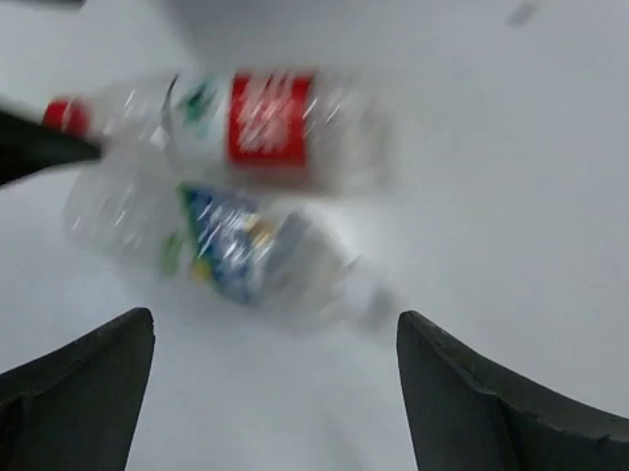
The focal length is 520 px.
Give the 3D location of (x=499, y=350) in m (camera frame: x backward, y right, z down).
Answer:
(-0.315, 0.111, 0.070)

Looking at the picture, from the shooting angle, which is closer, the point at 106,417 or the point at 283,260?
the point at 106,417

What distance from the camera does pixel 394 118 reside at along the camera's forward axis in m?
0.36

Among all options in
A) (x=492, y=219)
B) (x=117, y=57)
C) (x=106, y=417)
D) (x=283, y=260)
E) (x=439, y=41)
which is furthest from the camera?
(x=117, y=57)

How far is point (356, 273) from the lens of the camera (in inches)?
11.50

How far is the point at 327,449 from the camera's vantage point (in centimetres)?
31.7

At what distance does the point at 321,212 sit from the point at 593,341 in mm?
183

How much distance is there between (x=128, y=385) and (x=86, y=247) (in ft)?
0.92

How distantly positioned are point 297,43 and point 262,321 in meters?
0.20

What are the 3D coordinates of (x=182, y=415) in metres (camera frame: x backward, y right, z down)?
(-0.336, -0.087, 0.119)

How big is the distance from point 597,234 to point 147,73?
336 millimetres

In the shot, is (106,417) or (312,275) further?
(312,275)

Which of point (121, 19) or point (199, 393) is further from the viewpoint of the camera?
point (121, 19)

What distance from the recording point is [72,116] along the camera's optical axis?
35.5cm

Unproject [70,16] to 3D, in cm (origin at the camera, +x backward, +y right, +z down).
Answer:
(-42.7, -20.2, -18.2)

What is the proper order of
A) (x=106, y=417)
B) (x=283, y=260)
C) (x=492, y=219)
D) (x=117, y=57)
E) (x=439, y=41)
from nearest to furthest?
(x=106, y=417), (x=283, y=260), (x=492, y=219), (x=439, y=41), (x=117, y=57)

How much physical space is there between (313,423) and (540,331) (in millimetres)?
149

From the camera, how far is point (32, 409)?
8.0 cm

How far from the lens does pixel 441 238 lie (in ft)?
1.10

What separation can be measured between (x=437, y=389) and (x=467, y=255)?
23.5 centimetres

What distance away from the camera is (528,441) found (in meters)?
0.07

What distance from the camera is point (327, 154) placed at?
0.32 metres

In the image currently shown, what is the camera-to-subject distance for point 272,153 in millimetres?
316
